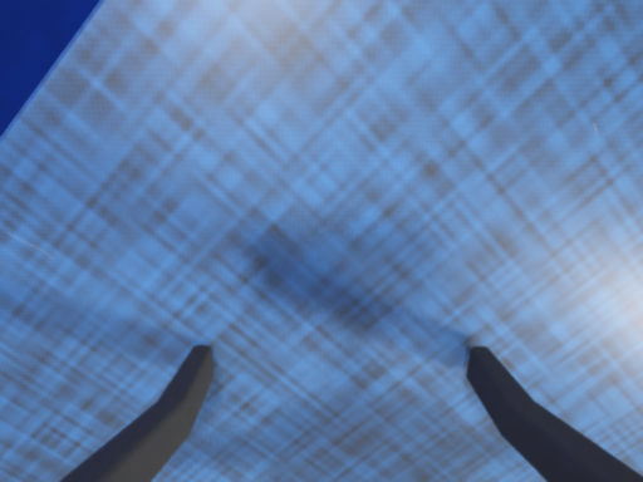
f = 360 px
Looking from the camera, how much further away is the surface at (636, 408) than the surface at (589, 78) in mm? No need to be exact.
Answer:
42 millimetres
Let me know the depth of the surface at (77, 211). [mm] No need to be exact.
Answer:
115 millimetres
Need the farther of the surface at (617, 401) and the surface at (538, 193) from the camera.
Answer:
the surface at (617, 401)
